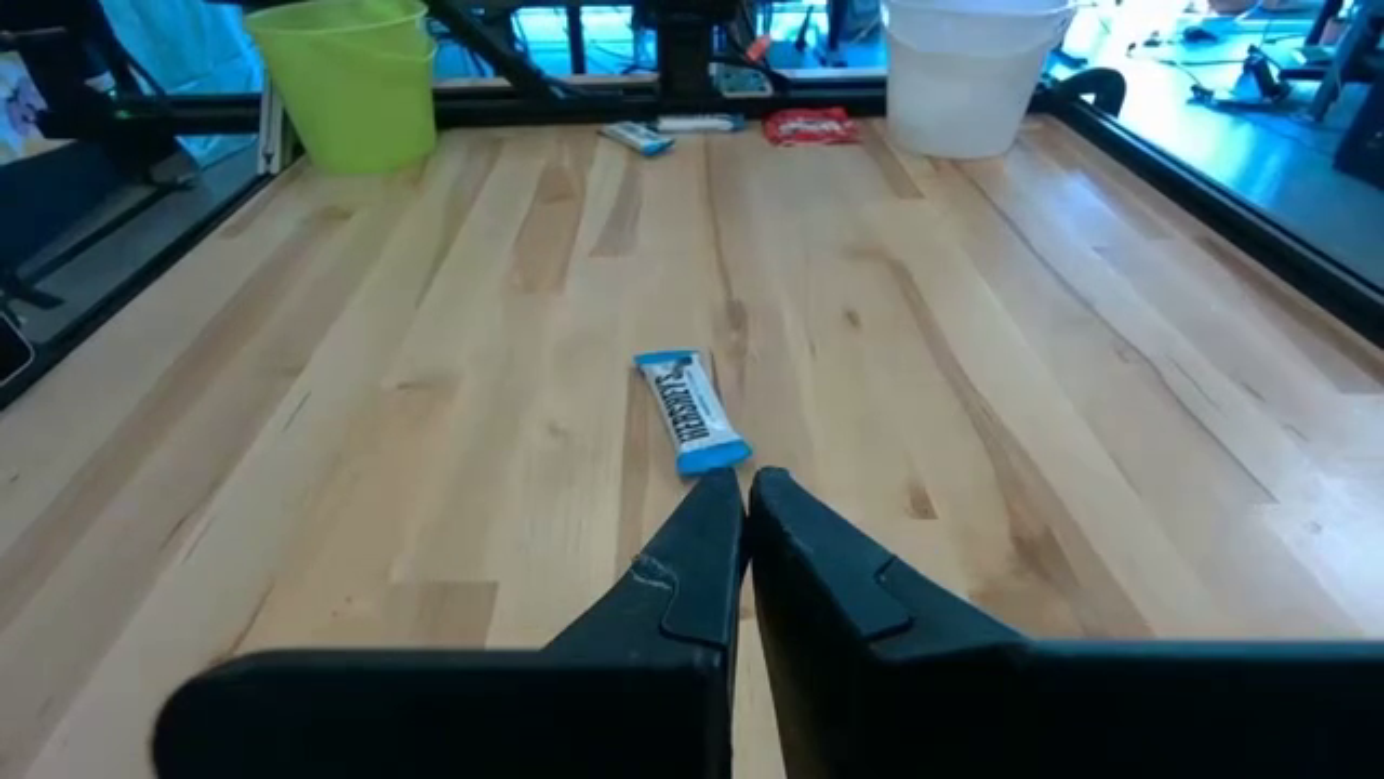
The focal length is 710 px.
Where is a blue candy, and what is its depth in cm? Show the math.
Pixel: (693, 410)
Edges: (664, 419), (718, 398)
Span in pixels = √((718 - 664)² + (419 - 398)²) = 58 px
True span ≈ 2.9 cm
Distance = focal length · true span / span in pixels = 710 · 2.9 / 58 = 35.5 cm
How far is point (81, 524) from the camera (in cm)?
30.0
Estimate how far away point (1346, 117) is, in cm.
283.5
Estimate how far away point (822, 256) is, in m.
0.48
